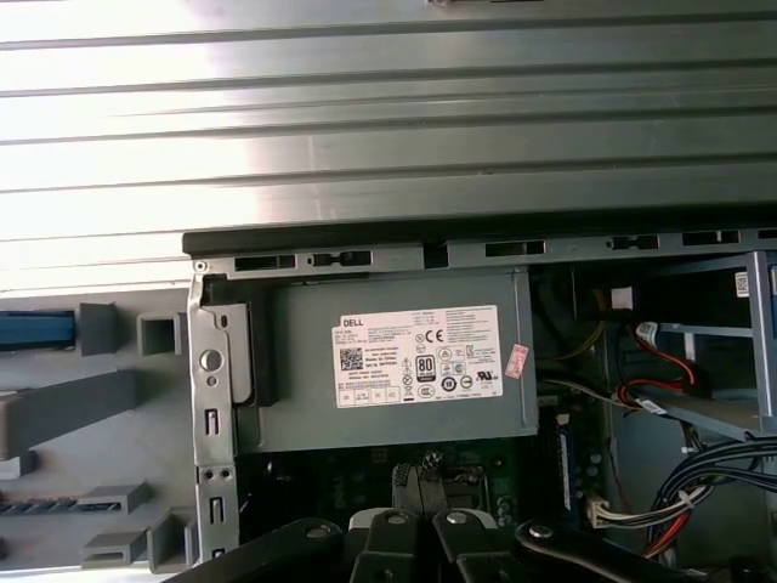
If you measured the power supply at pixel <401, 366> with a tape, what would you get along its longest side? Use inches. ~4.7 in
